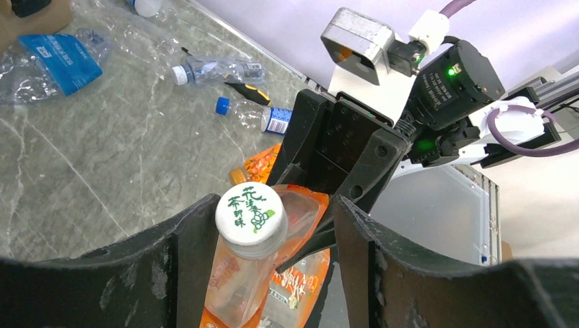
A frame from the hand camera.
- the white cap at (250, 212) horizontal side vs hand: left
